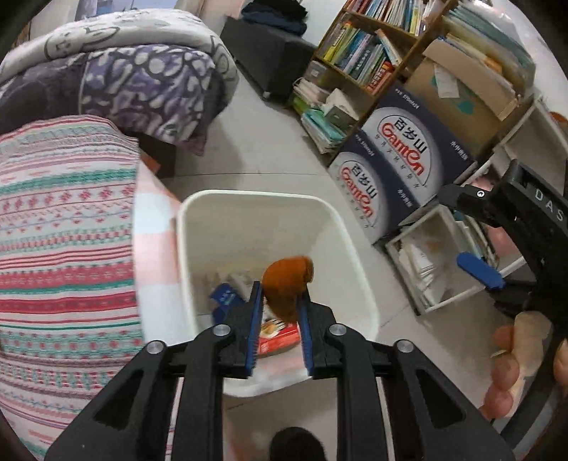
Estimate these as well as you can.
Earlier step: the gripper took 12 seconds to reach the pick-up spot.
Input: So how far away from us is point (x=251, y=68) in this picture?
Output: 1.048 meters
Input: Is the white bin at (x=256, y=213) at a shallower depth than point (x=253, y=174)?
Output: yes
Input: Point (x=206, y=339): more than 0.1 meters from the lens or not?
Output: no
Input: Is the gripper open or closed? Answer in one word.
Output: Closed
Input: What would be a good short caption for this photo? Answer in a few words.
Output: Gripper holding an orange-brown object over a white bin
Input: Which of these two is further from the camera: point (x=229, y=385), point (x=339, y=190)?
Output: point (x=339, y=190)
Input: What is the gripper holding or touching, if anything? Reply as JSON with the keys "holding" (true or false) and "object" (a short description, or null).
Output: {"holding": true, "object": "small orange-brown object"}
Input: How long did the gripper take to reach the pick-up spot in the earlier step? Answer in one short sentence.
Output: It took 12 seconds.
